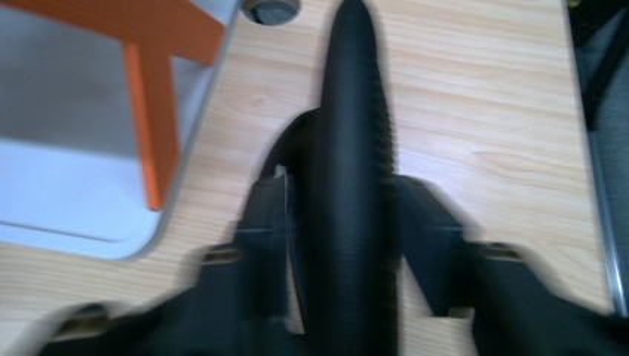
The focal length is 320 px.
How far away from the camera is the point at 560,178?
0.22 metres

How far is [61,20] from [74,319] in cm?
10.1

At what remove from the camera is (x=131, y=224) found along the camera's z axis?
0.604 ft

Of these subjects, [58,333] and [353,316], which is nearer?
[58,333]

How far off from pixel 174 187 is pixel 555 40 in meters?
0.32

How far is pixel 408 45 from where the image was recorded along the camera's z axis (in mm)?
254

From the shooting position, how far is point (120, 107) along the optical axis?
0.696 ft

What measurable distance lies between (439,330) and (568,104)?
7.65 inches

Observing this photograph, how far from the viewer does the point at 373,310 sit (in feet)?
0.25

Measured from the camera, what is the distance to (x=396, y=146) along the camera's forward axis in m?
0.22

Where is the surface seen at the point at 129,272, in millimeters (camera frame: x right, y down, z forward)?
(-105, 54, 183)

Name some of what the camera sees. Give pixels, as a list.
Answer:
- black sandal (349, 156)

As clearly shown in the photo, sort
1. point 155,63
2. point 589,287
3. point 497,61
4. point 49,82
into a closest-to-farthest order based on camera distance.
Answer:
point 155,63 → point 589,287 → point 49,82 → point 497,61

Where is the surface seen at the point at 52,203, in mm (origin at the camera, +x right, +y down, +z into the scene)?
(-153, 15, 187)

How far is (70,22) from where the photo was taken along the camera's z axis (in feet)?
0.35

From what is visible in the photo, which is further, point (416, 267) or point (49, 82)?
point (49, 82)

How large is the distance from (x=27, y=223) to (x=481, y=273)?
230mm

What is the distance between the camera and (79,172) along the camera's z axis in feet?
0.64
